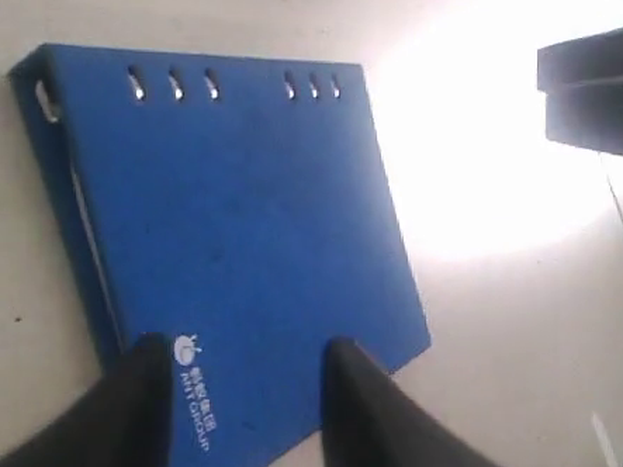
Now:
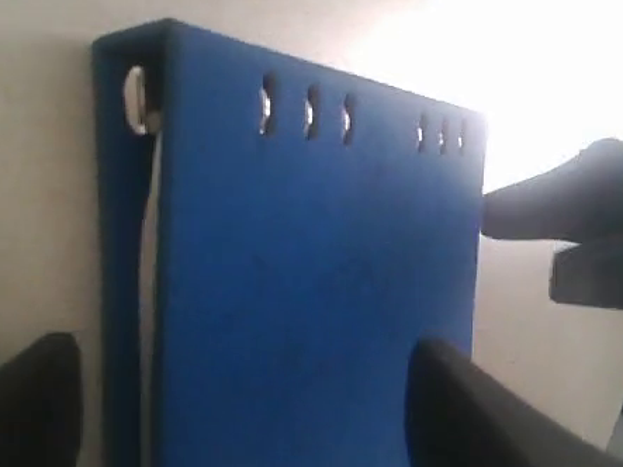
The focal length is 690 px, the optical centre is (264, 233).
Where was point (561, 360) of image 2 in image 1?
[537, 339]
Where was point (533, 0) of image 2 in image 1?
[404, 14]
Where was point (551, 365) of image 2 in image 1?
[523, 344]
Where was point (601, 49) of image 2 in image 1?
[516, 43]
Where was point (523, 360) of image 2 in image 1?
[478, 342]
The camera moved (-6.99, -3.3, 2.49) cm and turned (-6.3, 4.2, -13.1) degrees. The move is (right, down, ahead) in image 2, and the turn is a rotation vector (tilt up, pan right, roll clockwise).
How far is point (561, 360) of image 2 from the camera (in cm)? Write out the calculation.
In image 1: (537, 339)
Lens distortion: small
Without the rotation = (537, 339) rotated by (6.3, -4.2, 13.1) degrees = (456, 312)
Shift in x = 456 - 561 = -105 px
Pixels from centre = 456 - 264 = 192 px
Depth = (focal length · move right - pixels from centre · move ahead) / shift = (690 · (-6.99) - 192 · 2.49) / (-105) = (-4823.1 - 478.08) / (-105) = -5301.18 / (-105) = 50.5 cm
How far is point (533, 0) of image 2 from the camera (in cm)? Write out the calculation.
In image 1: (404, 14)
Lens distortion: small
Without the rotation = (404, 14) rotated by (6.3, -4.2, 13.1) degrees = (412, -35)
Shift in x = 412 - 533 = -121 px
Pixels from centre = 412 - 264 = 148 px
Depth = (focal length · move right - pixels from centre · move ahead) / shift = (690 · (-6.99) - 148 · 2.49) / (-121) = (-4823.1 - 368.52) / (-121) = -5191.62 / (-121) = 42.9 cm
